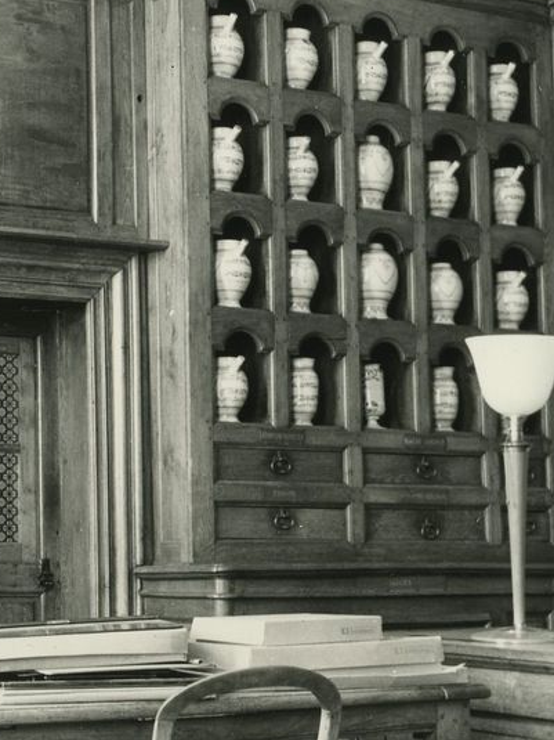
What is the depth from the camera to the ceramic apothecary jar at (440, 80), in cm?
529.7
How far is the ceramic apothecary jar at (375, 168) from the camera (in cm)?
516.8
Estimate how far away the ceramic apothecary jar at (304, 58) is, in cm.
507.0
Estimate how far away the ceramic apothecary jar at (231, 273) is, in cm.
491.4
